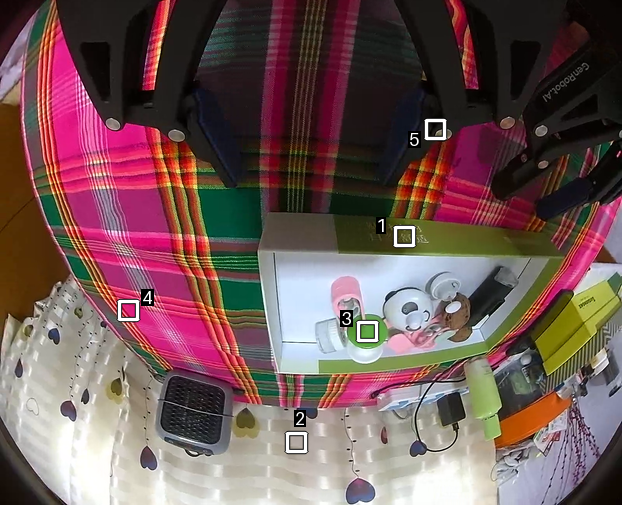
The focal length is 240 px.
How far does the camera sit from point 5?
Point 5 is at a depth of 67 millimetres.
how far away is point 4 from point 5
The distance from point 5 to point 4 is 313 millimetres.
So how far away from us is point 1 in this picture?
The z-distance from the camera to point 1 is 121 millimetres.
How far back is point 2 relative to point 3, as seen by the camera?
The range offset of point 2 beyond point 3 is 190 millimetres.
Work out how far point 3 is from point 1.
The segment joining point 3 and point 1 has a length of 96 millimetres.
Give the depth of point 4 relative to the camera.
The z-distance from the camera to point 4 is 208 millimetres.
